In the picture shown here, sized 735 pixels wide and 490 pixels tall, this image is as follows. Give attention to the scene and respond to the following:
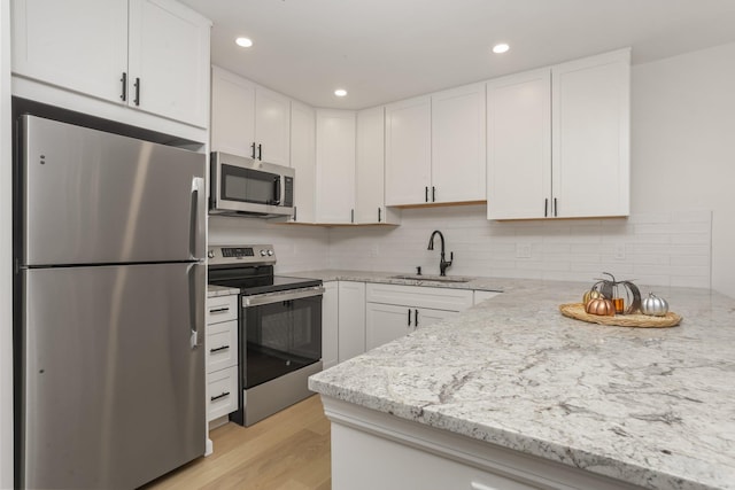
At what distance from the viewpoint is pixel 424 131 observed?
324 centimetres

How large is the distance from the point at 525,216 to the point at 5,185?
2.80 m

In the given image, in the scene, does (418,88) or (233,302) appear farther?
(418,88)

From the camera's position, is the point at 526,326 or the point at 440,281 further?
the point at 440,281

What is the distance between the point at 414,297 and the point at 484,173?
3.57 feet

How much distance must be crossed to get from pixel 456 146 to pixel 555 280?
50.4 inches

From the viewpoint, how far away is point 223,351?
2348 mm

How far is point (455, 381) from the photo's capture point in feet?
2.66

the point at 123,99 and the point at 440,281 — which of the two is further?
the point at 440,281

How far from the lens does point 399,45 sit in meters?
2.44

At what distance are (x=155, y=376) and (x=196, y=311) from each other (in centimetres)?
34

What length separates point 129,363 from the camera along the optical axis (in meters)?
1.69

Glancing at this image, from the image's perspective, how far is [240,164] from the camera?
2.69 metres

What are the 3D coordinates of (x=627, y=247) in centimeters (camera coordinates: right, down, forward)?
(182, 2, 272)

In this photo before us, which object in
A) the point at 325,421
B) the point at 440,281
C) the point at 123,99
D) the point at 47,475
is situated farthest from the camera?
the point at 440,281

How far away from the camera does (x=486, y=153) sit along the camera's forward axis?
297 cm

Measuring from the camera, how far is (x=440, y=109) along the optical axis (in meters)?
3.16

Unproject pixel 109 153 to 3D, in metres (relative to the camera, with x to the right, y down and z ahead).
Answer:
(-1.07, -0.38, 1.61)

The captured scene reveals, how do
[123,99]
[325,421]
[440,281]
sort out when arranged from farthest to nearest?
[440,281]
[325,421]
[123,99]

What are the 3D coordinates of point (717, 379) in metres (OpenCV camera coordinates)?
(0.74, 0.28, 0.82)

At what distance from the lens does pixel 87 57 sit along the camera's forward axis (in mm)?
1635

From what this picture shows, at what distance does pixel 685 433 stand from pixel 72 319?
1871 mm

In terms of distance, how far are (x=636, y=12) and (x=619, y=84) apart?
0.49m
